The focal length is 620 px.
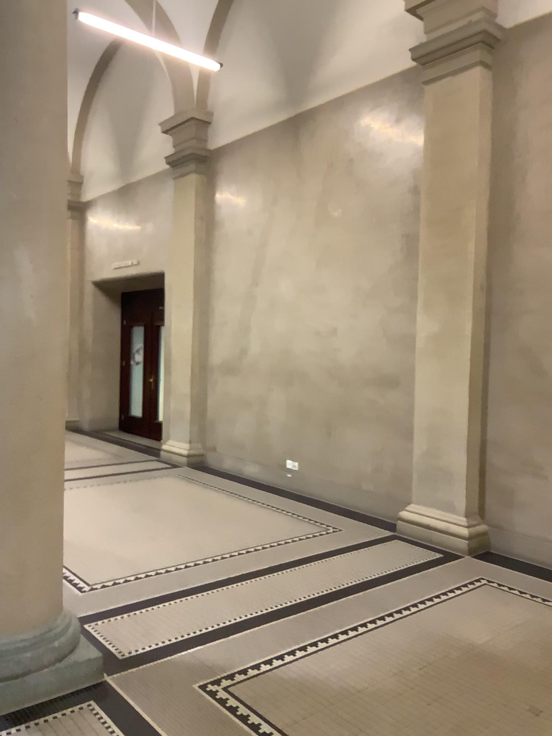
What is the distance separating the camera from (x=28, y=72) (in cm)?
276

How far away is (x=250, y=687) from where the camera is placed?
291 centimetres

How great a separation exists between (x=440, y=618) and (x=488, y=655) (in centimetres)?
46

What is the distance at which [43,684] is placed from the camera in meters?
2.79

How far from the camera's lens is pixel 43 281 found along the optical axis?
9.25 feet

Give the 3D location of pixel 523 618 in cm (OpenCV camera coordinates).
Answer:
(151, 157, 375)

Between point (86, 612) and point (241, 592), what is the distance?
0.96 m

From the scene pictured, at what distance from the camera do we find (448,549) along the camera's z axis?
4992mm

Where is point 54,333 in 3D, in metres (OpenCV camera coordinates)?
(-1.03, -0.12, 2.88)

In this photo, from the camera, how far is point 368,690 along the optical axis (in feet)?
9.55

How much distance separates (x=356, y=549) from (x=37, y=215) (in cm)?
352

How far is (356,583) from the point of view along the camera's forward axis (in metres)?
4.20

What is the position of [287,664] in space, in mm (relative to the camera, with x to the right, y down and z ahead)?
(64, 1537, 3123)

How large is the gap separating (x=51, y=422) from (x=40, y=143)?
127 cm

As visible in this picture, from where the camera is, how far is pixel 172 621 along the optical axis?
355 cm

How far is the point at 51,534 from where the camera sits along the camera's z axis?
293 cm
